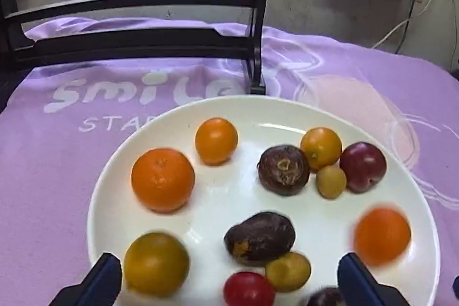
What's the actual width across the orange at (x=162, y=175), in inches? Just the number.
2
